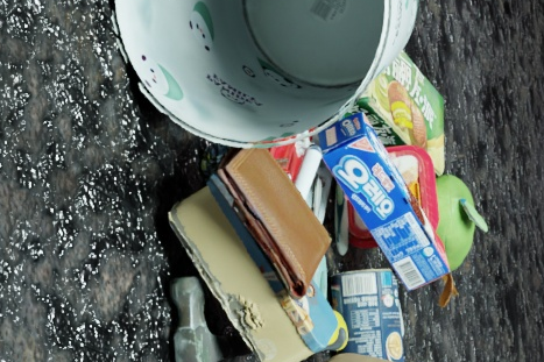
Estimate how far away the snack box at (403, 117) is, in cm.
129.2
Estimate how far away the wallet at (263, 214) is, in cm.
87.4
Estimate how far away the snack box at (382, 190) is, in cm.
115.9
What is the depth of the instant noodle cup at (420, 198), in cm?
128.9
